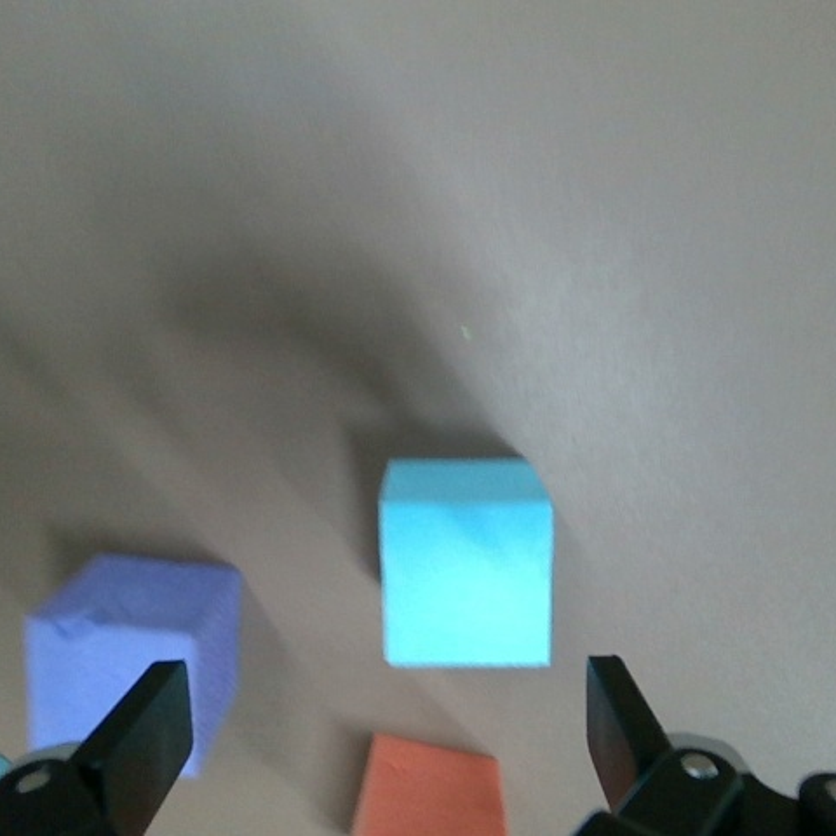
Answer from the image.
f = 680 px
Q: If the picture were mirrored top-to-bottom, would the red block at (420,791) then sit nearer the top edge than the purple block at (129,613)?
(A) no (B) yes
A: B
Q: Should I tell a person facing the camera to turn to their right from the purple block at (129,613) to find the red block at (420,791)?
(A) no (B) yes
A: A
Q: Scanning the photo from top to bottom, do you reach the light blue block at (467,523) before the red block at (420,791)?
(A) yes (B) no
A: A
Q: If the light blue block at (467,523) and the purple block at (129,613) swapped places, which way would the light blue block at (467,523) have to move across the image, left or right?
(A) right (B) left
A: B
